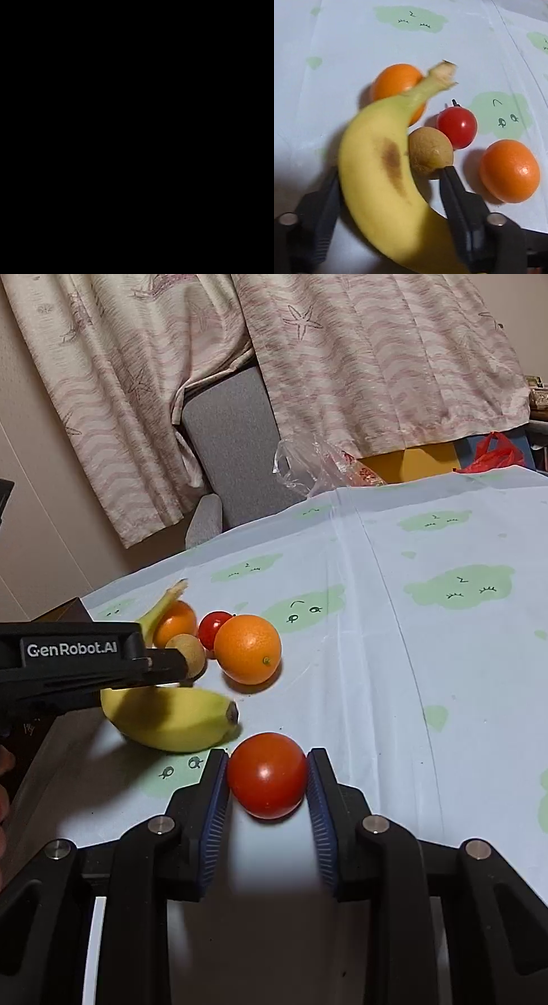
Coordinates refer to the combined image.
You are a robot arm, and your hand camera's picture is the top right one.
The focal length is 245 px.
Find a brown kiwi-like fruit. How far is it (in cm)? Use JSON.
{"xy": [430, 149], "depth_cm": 12.4}
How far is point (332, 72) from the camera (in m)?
0.168
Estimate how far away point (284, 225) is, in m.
0.070
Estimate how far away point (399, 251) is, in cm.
8.9
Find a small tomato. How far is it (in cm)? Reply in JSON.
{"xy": [456, 122], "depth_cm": 13.9}
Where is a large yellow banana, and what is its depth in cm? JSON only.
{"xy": [381, 149], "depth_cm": 10.4}
